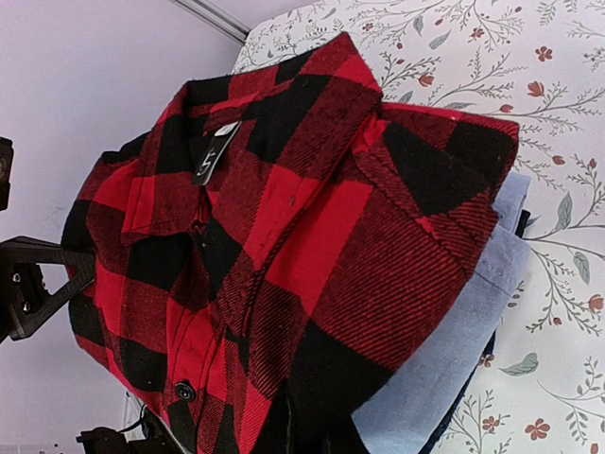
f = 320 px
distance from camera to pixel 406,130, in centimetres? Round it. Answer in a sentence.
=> Pixel 406,130 has a depth from the camera of 9cm.
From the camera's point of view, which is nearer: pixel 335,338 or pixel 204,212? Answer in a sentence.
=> Between pixel 335,338 and pixel 204,212, the one closer to the camera is pixel 335,338.
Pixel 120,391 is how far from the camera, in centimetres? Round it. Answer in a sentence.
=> The camera is separated from pixel 120,391 by 56cm.
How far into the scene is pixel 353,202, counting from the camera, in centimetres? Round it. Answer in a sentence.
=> The picture puts pixel 353,202 at a depth of 8cm.
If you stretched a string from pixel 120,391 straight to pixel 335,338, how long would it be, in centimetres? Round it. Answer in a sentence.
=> distance from pixel 120,391 to pixel 335,338 is roughly 72cm
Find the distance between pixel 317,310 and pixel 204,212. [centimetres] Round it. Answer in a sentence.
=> Measured in 3D, the distance from pixel 317,310 to pixel 204,212 is 11cm.
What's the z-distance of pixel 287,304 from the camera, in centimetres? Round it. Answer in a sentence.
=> The camera sees pixel 287,304 at a depth of 9cm.
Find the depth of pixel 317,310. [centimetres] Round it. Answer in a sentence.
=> Pixel 317,310 has a depth from the camera of 8cm.
